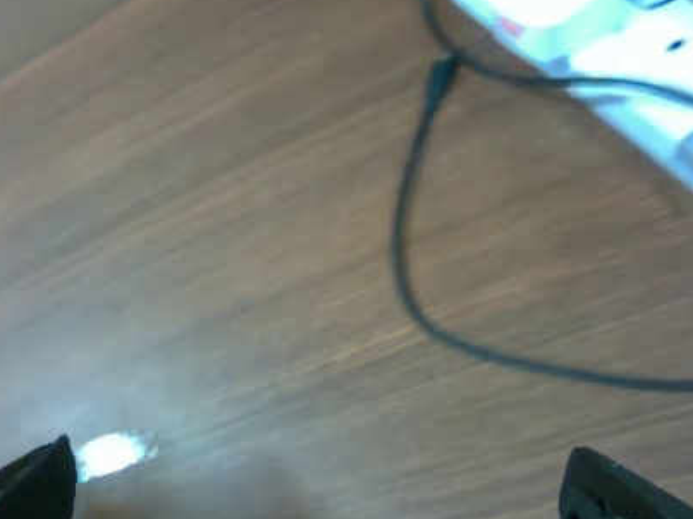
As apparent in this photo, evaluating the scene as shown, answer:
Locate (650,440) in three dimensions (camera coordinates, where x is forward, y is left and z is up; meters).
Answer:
(0.231, -0.124, -0.074)

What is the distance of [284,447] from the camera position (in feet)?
0.915

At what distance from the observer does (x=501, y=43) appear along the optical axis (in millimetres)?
333

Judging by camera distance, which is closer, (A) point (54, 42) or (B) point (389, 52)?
(B) point (389, 52)

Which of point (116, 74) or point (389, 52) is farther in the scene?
point (116, 74)

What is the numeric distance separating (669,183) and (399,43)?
7.07 inches

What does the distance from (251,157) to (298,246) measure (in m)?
0.079

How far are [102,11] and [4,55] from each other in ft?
0.329

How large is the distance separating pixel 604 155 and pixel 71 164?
0.368 metres

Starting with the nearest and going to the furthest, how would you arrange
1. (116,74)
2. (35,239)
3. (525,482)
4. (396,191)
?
(525,482)
(396,191)
(35,239)
(116,74)

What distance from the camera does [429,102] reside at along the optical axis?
0.331 metres

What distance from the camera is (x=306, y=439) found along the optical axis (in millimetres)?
277

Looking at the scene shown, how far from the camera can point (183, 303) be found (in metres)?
0.335

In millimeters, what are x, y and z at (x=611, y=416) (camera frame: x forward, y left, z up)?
(239, -112, -67)

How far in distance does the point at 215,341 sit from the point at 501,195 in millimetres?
176

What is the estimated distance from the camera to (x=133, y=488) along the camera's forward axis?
29.6 cm

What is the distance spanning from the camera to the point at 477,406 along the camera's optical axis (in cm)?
25.8

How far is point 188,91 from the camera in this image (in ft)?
1.341

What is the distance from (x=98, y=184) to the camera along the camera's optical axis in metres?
0.402

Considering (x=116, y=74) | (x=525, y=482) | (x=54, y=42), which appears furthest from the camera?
(x=54, y=42)

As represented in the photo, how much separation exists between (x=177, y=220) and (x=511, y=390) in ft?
0.756

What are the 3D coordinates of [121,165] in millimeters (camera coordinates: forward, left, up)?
(401, 165, 69)

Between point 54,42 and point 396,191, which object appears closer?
point 396,191
